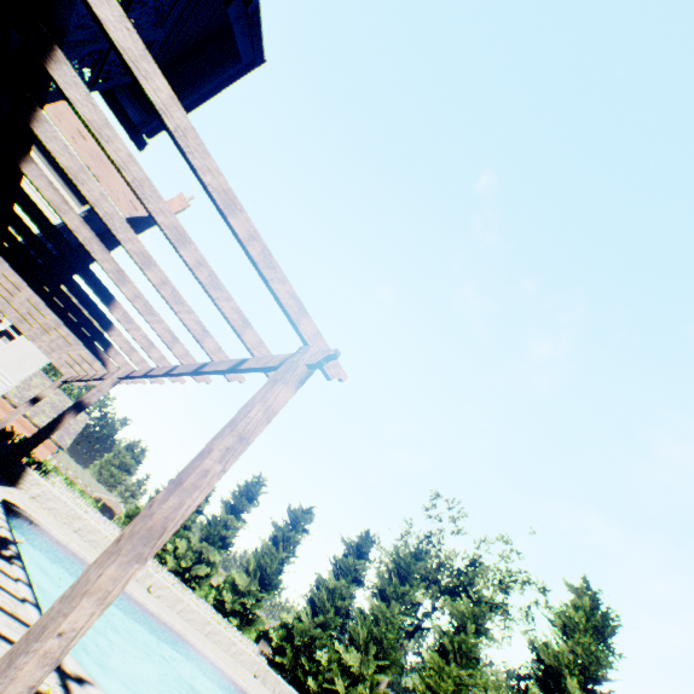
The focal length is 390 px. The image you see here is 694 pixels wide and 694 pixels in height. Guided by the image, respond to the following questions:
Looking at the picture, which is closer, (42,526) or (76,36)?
(76,36)

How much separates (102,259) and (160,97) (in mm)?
2433

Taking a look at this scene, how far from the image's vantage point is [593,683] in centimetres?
1923

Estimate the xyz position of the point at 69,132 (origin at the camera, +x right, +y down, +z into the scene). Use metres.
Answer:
(-7.68, -5.89, 10.59)

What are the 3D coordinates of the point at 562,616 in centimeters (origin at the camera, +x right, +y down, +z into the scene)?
(1146, 1440, 2063)

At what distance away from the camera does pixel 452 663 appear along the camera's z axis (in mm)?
20634

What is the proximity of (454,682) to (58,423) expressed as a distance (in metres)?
24.4

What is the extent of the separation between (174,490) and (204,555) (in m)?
42.1

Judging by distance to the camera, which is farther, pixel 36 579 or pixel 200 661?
pixel 200 661

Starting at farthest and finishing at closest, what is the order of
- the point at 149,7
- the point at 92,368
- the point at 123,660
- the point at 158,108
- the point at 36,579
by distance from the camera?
the point at 123,660
the point at 36,579
the point at 92,368
the point at 149,7
the point at 158,108

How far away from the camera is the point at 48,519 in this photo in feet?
49.0

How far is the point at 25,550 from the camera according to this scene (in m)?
12.5

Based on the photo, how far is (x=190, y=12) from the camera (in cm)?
482

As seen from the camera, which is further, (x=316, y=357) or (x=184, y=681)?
(x=184, y=681)

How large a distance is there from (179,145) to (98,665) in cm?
1922

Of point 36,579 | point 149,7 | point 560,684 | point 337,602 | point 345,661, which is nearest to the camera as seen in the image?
point 149,7

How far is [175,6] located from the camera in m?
4.52

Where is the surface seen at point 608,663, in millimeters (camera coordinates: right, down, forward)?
(12759, 15514, 18919)

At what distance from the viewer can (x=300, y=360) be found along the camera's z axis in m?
2.81

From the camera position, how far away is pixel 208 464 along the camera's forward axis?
2.24 m

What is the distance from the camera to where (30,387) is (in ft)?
133

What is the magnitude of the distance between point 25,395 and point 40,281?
4503cm

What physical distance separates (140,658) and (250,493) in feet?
88.2
